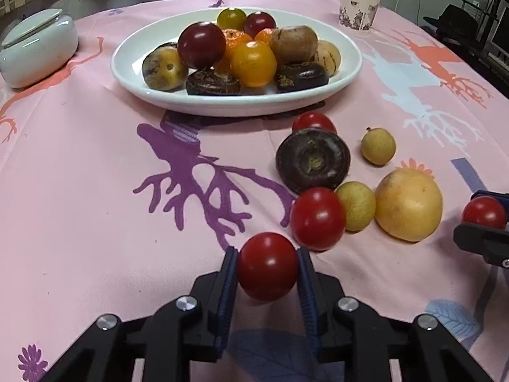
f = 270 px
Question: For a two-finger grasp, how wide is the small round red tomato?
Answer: About 2.6 cm across.

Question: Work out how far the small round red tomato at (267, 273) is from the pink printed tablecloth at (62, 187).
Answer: My estimate is 15.6 cm.

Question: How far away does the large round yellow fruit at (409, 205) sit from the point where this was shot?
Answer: It's about 13.1 cm away.

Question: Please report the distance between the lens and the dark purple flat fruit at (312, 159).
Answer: Close to 14.9 cm.

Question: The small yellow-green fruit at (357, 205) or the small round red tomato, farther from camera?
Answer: the small yellow-green fruit

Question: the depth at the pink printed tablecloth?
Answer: Depth: 15.0 cm.

